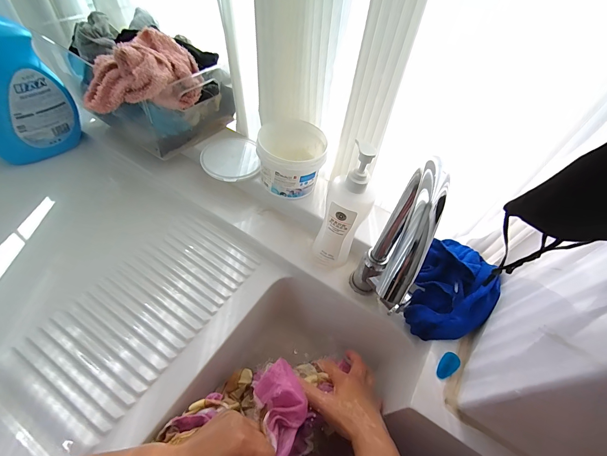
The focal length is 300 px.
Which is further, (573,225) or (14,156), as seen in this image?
(14,156)

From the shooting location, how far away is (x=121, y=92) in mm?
441

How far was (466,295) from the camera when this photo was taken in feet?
1.42

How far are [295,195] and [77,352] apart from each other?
39.1 centimetres

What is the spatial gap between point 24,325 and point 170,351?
0.19 metres

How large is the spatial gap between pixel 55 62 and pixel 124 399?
0.59 metres

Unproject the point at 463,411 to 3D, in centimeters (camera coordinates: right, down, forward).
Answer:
(19.9, 22.9, 37.5)

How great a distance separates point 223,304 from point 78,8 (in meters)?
0.70

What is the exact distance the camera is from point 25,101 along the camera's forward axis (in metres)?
0.52

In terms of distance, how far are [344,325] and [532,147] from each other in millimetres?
394

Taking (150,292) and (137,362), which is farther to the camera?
(150,292)

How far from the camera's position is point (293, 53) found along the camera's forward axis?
0.46 metres

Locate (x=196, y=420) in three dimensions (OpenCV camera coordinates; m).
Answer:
(-0.132, 0.238, 0.372)

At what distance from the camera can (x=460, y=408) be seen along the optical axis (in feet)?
1.23

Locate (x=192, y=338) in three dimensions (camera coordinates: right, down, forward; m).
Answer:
(-0.161, 0.161, 0.437)

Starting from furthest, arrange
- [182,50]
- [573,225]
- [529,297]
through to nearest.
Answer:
[182,50], [529,297], [573,225]

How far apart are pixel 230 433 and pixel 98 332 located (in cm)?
24.5

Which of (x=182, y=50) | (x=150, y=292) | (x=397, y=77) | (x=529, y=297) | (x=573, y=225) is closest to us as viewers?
(x=573, y=225)

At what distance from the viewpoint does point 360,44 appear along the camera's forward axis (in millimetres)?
395

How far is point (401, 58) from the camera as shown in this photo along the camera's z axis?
37.8 cm

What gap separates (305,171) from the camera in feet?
1.67

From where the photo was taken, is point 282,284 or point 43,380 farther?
point 282,284

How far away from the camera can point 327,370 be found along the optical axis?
44.2cm
